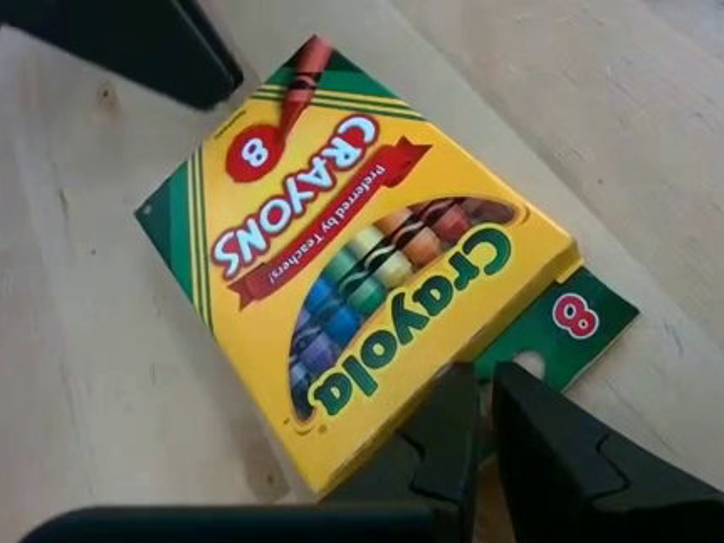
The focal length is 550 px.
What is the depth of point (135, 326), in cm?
14.9
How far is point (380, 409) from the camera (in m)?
0.11
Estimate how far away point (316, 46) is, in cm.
14.7
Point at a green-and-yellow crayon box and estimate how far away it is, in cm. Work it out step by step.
Location: (362, 254)
Opposite edges: (226, 350), (454, 144)
Apparent size = sqrt((454 - 226)^2 + (350 - 144)^2) = 307 px
Real size ≈ 6.9 cm
Depth = focal length * real size / apparent size = 550 * 6.9 / 307 = 12.4 cm
